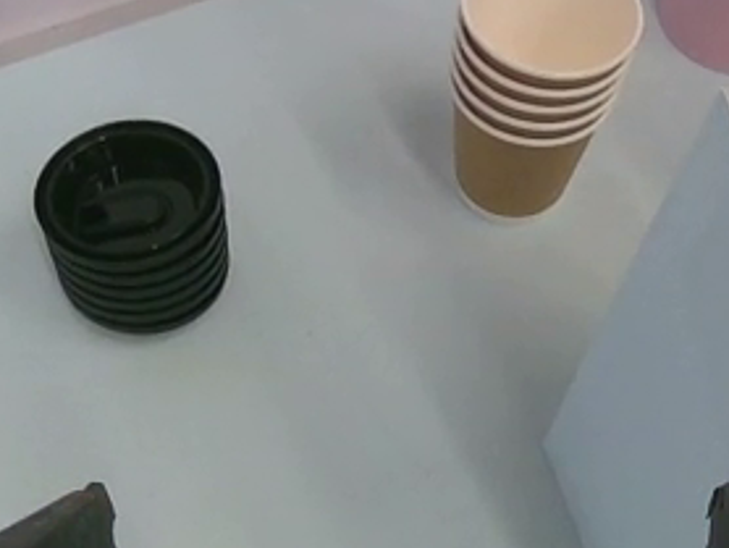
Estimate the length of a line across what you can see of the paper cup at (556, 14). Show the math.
Physical size ≈ 8.9 cm
Edge pixels: (460, 10), (643, 19)
Size in the image = √((643 - 460)² + (19 - 10)²) = 183 px
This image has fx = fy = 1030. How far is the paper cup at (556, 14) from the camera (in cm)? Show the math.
Distance from the camera = focal length × physical size / size in the image = 1030 × 8.9 / 183 = 50.1 cm
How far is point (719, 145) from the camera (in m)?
0.302
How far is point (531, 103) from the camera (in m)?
0.488
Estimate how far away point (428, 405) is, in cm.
54.0
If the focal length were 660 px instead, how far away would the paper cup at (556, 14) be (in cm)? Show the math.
Distance from the camera = focal length × physical size / size in the image = 660 × 8.9 / 183 = 32.1 cm
